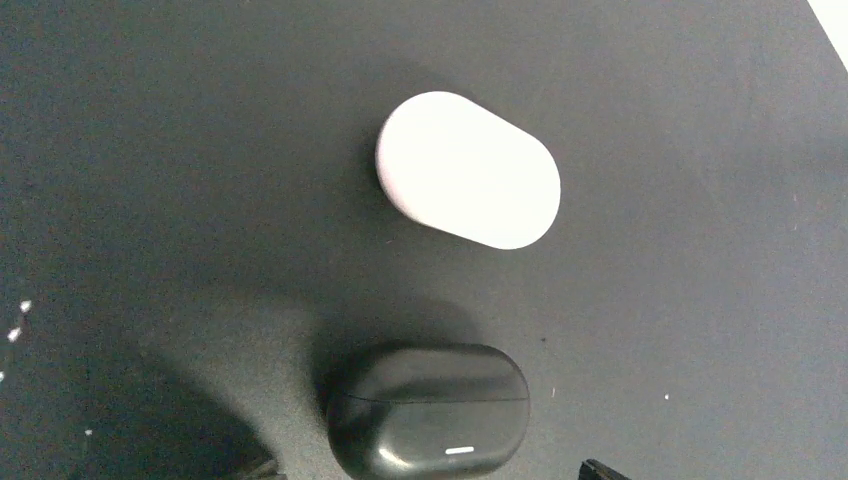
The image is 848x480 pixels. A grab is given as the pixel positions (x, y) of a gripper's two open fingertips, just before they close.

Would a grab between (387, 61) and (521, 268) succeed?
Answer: Yes

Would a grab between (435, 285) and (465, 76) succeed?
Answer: Yes

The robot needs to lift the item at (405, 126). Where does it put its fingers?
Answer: [[438, 271], [474, 95]]

